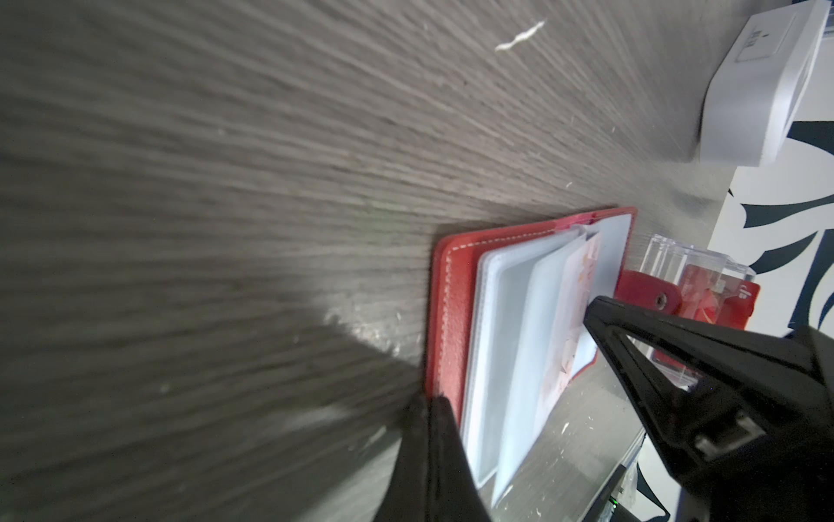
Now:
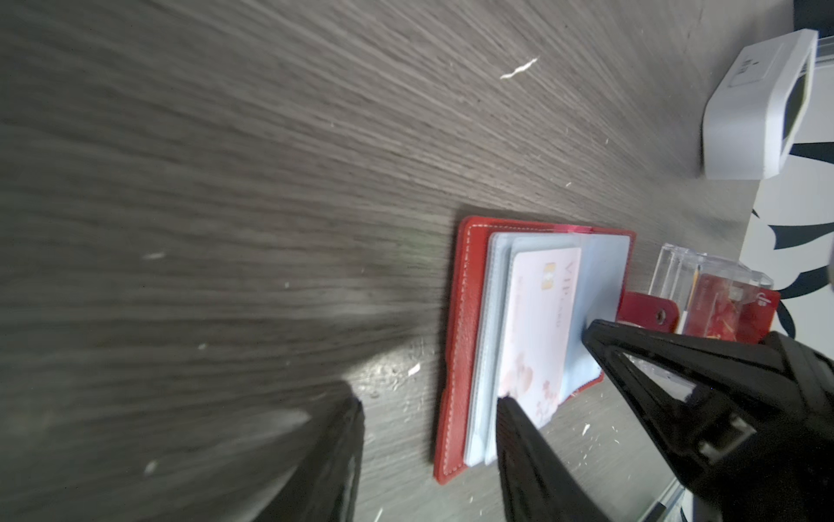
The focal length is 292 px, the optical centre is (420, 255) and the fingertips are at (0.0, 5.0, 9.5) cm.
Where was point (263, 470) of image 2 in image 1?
out of view
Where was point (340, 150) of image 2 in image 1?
[242, 173]
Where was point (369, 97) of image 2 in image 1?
[289, 82]
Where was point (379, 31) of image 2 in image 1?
out of view
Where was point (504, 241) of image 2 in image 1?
[499, 263]
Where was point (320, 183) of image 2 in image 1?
[212, 228]
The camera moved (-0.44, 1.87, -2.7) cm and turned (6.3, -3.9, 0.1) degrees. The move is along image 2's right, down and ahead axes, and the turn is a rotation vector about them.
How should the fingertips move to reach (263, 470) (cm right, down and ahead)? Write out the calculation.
Match in image 1: out of view, so can't triangulate
Depth by eye: about 8.0 cm
Right of the camera: about -4.3 cm
Down from the camera: about 5.5 cm
From the fingertips = (right, down, depth) - fingertips = (-4.3, 5.5, 8.0) - (0.0, 5.0, 9.5) = (-4.3, 0.5, -1.5) cm
Between the fingers? maybe
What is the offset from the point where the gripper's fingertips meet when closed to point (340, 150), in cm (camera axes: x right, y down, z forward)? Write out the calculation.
Match in image 1: (242, 173)
Lens distortion: small
Without the rotation = (242, 173) rotated by (-6.3, 3.9, -0.1) degrees = (272, 209)
Shift in x = 272 - 340 = -68 px
Pixels from centre = 272 - 420 = -148 px
Depth = (focal length * move right - pixels from centre * move ahead) / shift = (292 * (-0.44) - (-148) * (-2.7)) / (-68) = (-128.48 - 399.6) / (-68) = -528.08 / (-68) = 7.8 cm
Right of the camera: about -2.1 cm
Down from the camera: about -2.6 cm
From the fingertips = (right, down, depth) - fingertips = (-2.1, -2.6, 7.8) - (0.0, 5.0, 9.5) = (-2.1, -7.6, -1.7) cm
Between the fingers? no
